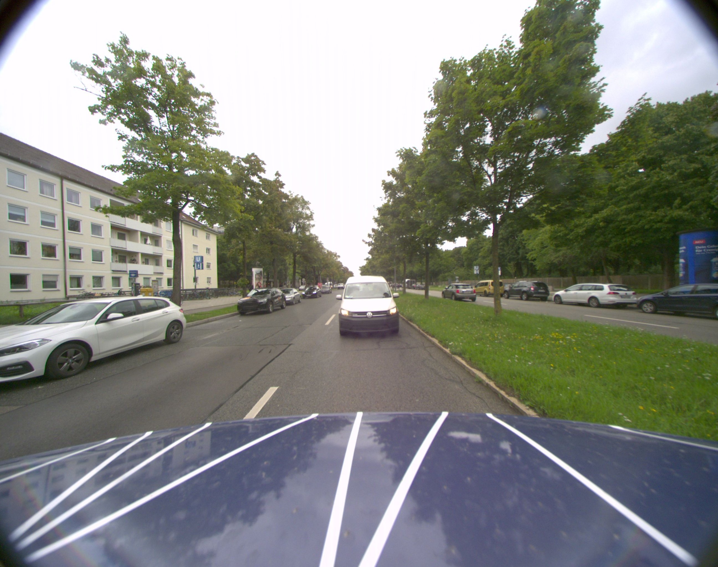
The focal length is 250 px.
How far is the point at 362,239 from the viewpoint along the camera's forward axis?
2423 cm

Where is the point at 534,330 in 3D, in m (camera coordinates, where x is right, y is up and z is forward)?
(4.55, -1.15, 6.59)

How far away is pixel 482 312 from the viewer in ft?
36.9

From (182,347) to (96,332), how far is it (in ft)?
7.61

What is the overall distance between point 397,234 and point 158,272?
1552 inches

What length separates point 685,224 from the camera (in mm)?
15244

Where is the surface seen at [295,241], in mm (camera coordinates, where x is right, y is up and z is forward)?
(-6485, 4523, 25337)

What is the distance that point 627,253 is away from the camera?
23584 mm

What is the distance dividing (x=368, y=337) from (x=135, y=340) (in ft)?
19.3

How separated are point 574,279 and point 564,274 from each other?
13.8 metres

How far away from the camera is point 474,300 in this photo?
18271mm

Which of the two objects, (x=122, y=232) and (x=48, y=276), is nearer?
(x=48, y=276)

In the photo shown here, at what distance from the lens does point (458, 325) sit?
7890 mm

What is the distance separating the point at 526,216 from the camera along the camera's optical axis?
702 centimetres

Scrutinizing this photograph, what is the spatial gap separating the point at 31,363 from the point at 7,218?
29.8m

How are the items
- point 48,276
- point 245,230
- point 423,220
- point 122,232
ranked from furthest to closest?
point 122,232 > point 48,276 > point 245,230 > point 423,220

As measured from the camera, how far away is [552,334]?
633 centimetres

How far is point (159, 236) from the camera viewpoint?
1484 inches

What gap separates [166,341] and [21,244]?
28929 mm

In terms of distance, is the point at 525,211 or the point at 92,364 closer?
the point at 92,364

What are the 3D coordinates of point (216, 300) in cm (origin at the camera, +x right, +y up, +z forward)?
(-1441, -142, 2531)

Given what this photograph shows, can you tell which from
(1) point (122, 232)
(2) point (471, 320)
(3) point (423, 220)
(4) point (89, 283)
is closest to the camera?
(3) point (423, 220)

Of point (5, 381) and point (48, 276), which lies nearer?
point (5, 381)
